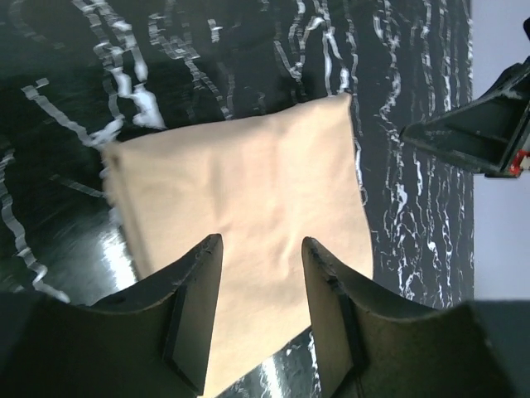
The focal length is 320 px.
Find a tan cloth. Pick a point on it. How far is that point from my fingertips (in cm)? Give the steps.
Where the fingertips would meet: at (262, 244), depth: about 14.9 cm
Tan cloth: at (267, 182), depth: about 25.7 cm
Ahead = object depth - fingertip depth = 25.7 - 14.9 = 10.8 cm
Right of the fingertips: about 0.3 cm
Down from the fingertips: about -3.5 cm
Distance = sqrt(ahead^2 + right^2 + down^2) = sqrt(10.8^2 + 0.3^2 + (-3.5)^2) = 11.4 cm
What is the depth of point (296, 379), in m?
0.356
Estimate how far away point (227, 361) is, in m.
0.262
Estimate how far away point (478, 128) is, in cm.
27.0
